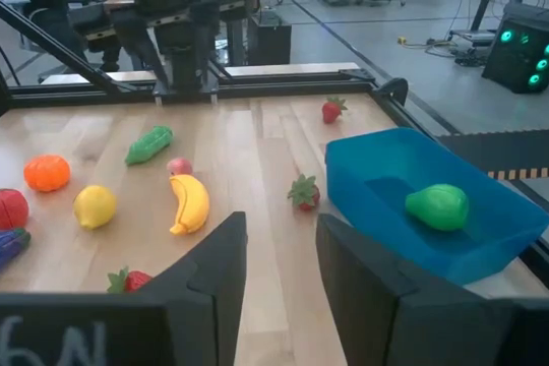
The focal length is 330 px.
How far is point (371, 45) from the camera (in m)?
3.949
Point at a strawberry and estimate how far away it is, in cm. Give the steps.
Pixel: (304, 193)
Endpoints: (299, 208), (312, 175)
Apparent size = sqrt((312 - 299)**2 + (208 - 175)**2) = 35 px
True size ~ 4.1 cm
Depth = focal length * true size / apparent size = 330 * 4.1 / 35 = 38.7 cm
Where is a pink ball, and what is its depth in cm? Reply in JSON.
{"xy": [180, 167], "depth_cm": 42.9}
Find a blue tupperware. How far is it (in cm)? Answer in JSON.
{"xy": [385, 164], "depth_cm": 43.0}
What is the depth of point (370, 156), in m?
0.418
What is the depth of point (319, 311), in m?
0.290
